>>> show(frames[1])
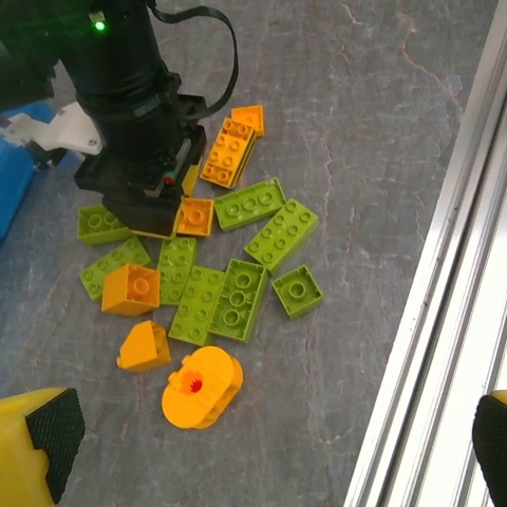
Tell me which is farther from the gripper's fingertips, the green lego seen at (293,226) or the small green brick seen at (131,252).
the small green brick
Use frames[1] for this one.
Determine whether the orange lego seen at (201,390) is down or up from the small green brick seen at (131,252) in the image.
down
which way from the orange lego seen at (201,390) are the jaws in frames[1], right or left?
right
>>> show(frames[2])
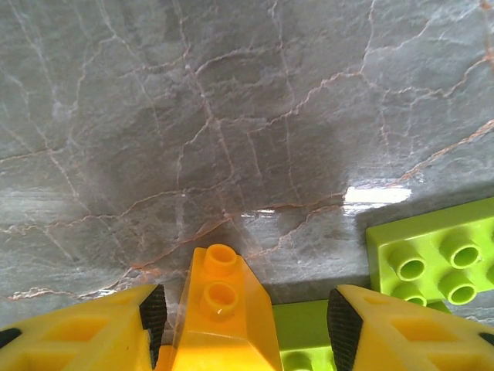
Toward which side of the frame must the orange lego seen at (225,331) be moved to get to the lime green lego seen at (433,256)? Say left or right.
right
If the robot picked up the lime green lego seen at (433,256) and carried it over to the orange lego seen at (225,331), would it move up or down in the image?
down
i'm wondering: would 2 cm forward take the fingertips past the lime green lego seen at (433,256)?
yes
